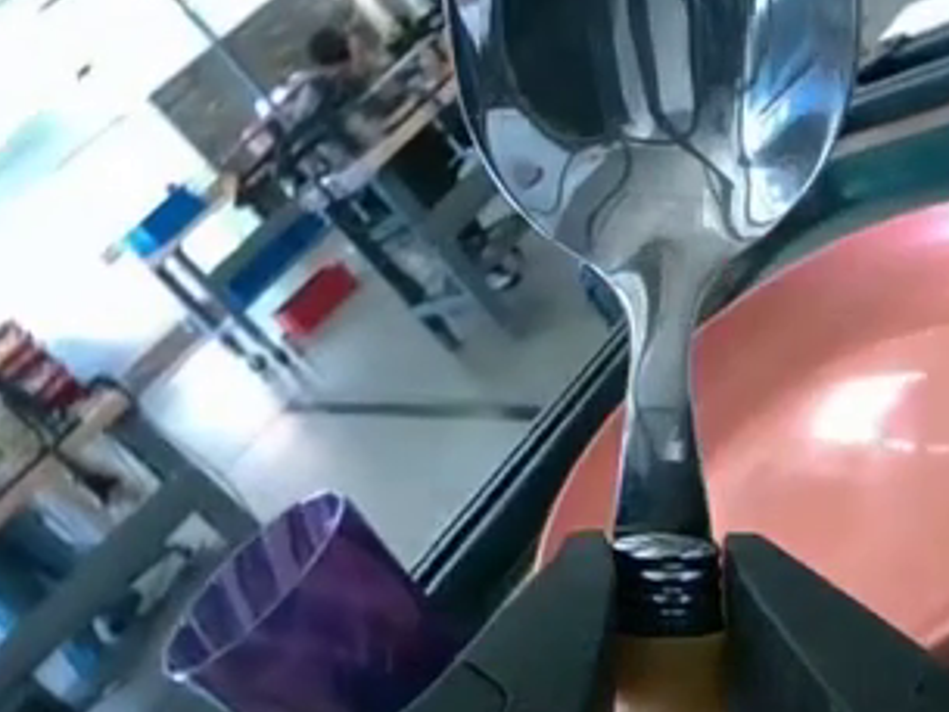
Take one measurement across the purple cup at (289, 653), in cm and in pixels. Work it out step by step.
True size ≈ 7.7 cm
Opposite edges: (226, 707), (398, 563)
Apparent size = √((398 - 226)² + (707 - 563)²) = 224 px
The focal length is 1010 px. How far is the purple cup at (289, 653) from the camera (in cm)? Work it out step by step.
Depth = focal length · true size / apparent size = 1010 · 7.7 / 224 = 34.7 cm
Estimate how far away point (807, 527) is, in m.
0.372
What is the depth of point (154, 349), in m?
4.110
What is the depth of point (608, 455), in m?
0.454
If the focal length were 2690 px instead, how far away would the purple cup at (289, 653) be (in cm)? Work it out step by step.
Depth = focal length · true size / apparent size = 2690 · 7.7 / 224 = 92.5 cm
